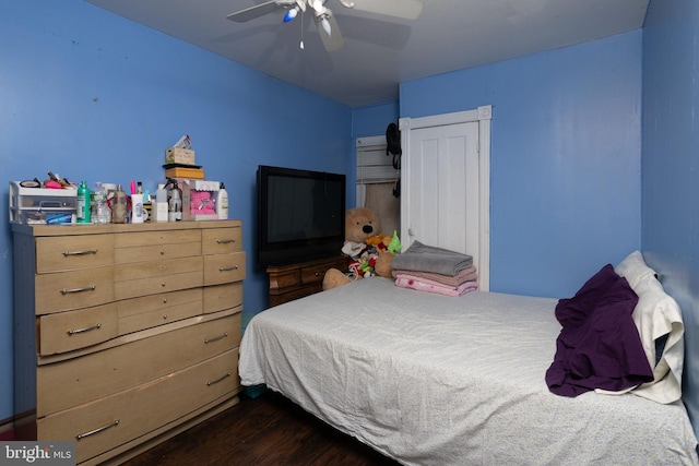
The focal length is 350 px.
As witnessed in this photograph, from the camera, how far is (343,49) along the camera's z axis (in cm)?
263

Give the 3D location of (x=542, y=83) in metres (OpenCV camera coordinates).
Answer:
(1.46, -1.13, 2.67)

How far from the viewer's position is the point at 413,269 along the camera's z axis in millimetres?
2857

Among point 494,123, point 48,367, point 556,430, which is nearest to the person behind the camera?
point 556,430

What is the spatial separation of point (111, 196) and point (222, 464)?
1458 mm

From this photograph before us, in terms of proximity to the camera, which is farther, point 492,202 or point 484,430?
point 492,202

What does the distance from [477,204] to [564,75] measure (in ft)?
3.64

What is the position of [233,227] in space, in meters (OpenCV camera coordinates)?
(-0.74, -0.03, 2.24)

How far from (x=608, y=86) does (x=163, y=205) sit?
3.02 meters

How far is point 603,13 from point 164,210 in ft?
9.43

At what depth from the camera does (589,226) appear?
2.54m

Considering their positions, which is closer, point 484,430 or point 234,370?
point 484,430

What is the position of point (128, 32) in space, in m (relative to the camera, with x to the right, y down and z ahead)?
(-1.38, -1.25, 2.19)

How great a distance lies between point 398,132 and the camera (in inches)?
141

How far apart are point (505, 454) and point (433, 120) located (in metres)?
2.60

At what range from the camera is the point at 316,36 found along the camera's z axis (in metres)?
2.43

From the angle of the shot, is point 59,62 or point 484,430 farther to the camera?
point 59,62

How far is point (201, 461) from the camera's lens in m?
1.75

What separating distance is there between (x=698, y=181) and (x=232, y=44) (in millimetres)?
2681

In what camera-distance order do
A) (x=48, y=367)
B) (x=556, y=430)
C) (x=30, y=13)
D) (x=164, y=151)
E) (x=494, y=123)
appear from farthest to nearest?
(x=494, y=123) > (x=164, y=151) > (x=30, y=13) > (x=48, y=367) > (x=556, y=430)

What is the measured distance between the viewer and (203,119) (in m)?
2.63

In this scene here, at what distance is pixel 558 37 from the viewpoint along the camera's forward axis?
8.03ft

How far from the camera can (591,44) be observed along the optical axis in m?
2.49
